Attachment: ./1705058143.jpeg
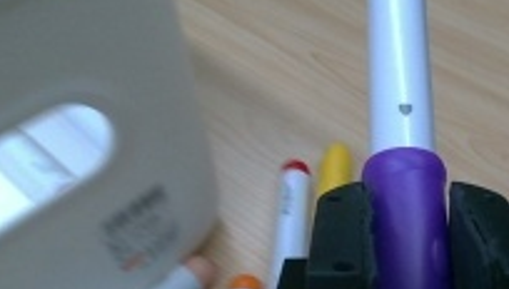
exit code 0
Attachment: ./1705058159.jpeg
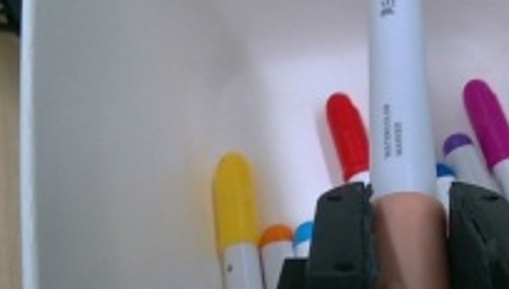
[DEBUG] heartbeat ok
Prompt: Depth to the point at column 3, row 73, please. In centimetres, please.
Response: 30.6 cm

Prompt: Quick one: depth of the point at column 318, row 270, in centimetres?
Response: 7.5 cm

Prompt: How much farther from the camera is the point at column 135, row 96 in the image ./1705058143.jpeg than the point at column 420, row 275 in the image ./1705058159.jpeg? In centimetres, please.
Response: 8.2 cm

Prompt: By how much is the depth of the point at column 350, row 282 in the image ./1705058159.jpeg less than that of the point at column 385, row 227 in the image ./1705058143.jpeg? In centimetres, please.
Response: 3.1 cm

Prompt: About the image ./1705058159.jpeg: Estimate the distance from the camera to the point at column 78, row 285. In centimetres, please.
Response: 10.5 cm

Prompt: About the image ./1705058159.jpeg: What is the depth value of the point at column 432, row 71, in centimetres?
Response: 26.9 cm

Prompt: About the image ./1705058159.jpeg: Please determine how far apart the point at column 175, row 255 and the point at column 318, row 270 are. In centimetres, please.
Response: 10.7 cm

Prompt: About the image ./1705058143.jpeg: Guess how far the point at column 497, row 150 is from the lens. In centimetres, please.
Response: 26.8 cm

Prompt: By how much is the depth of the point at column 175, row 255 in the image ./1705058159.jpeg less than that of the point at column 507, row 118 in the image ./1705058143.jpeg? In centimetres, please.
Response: 10.7 cm

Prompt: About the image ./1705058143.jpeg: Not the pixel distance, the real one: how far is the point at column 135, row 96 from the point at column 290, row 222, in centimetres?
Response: 9.6 cm

